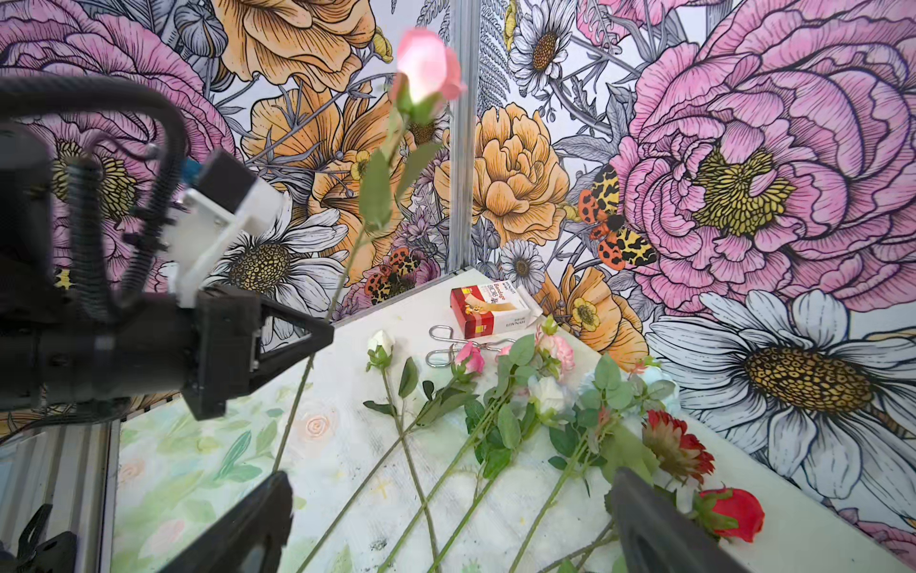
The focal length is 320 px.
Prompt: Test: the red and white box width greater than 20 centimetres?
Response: No

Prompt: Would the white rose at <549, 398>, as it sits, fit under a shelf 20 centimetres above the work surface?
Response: Yes

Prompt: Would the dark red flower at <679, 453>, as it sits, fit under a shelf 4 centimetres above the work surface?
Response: No

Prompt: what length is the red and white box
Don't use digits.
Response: Seventeen centimetres

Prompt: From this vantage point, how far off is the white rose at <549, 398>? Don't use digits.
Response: Forty-six centimetres

